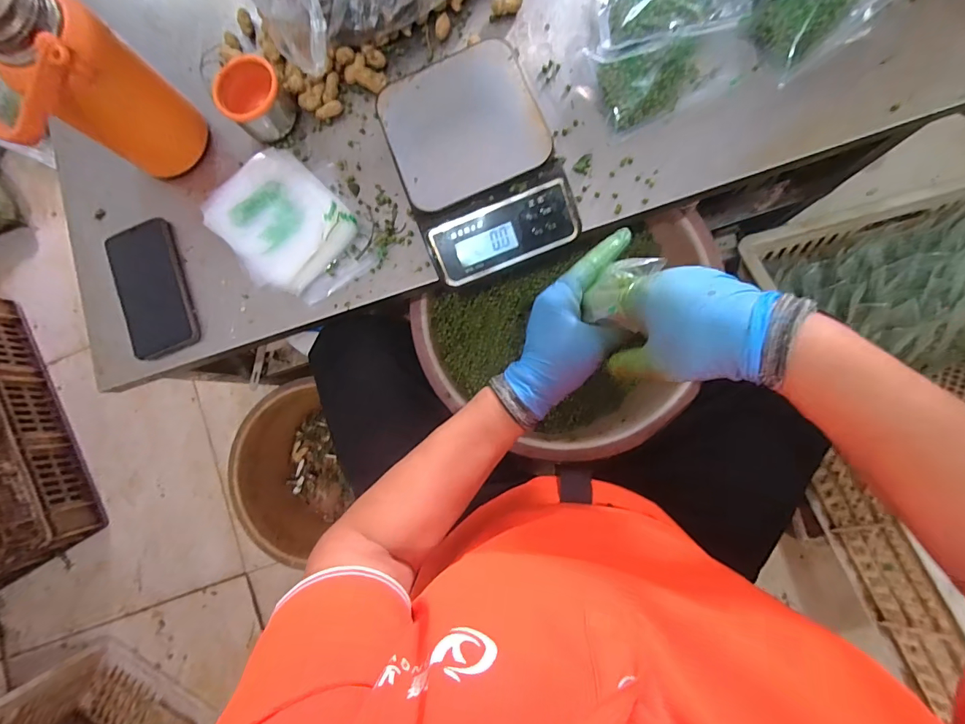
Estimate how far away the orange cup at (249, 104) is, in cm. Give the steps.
Edges: (222, 66), (289, 133)
Actual span parallel to the image plane ≈ 10.3 cm
Apparent span = sqrt((289 - 222)^2 + (133 - 66)^2) = 95 px
Focal length ≈ 430 px
Depth = focal length * actual span / apparent span = 430 * 10.3 / 95 = 46.6 cm
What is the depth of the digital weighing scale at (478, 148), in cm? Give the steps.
Edges: (438, 62), (519, 264)
Actual span parallel to the image plane ≈ 21.8 cm
Apparent span = sqrt((519 - 438)^2 + (264 - 62)^2) = 218 px
Depth = focal length * actual span / apparent span = 430 * 21.8 / 218 = 43.0 cm
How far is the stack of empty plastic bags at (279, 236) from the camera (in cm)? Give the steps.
Edges: (242, 165), (347, 283)
Actual span parallel to the image plane ≈ 17.2 cm
Apparent span = sqrt((347 - 242)^2 + (283 - 165)^2) = 158 px
Depth = focal length * actual span / apparent span = 430 * 17.2 / 158 = 46.8 cm
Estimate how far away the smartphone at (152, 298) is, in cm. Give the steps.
Edges: (135, 225), (171, 353)
Actual span parallel to the image plane ≈ 14.9 cm
Apparent span = sqrt((171 - 135)^2 + (353 - 225)^2) = 133 px
Depth = focal length * actual span / apparent span = 430 * 14.9 / 133 = 48.2 cm
